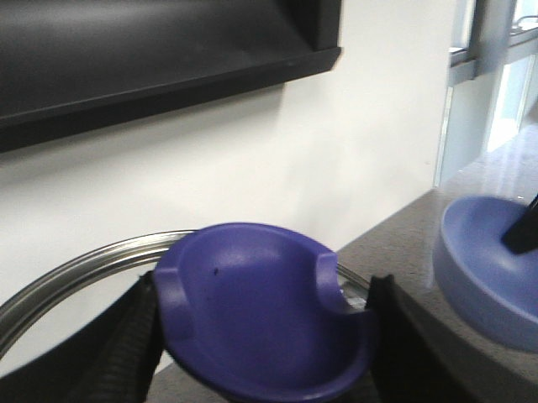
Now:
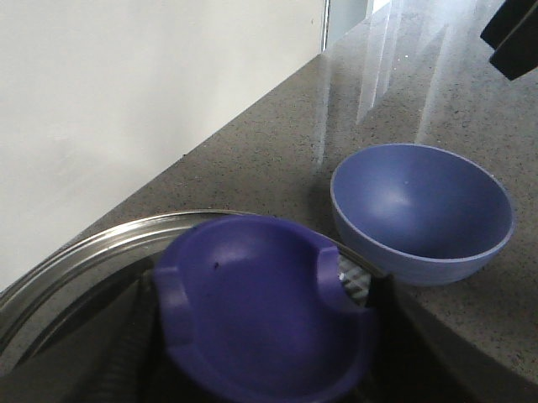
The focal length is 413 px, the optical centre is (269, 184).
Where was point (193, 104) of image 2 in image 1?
[321, 229]
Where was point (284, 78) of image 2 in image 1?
[398, 209]
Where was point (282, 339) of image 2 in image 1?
moved
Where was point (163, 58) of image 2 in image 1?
[304, 195]
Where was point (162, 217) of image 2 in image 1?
hidden
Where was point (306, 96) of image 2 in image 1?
[418, 227]
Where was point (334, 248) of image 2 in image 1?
moved
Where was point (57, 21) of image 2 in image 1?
[243, 174]
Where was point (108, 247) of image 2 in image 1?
moved
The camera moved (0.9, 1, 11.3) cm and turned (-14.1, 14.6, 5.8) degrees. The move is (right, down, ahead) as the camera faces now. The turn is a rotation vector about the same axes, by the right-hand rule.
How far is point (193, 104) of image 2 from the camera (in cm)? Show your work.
In image 1: (321, 229)
Lens distortion: small
Corrected for the turn = (321, 229) rotated by (14.1, -14.6, -5.8) degrees = (214, 126)
Parallax in y = 126 - 104 = 22 px
Pixels from centre = 126 - 184 = -58 px
Depth = (focal length · move down - pixels from centre · move ahead) / parallax = (413 · 1 - (-58) · 11.3) / 22 = (413 - (-655.4)) / 22 = 1068.4 / 22 = 48.6 cm
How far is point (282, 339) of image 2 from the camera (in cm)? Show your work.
In image 1: it moved, so can't triangulate
Depth ≈ 11.2 cm
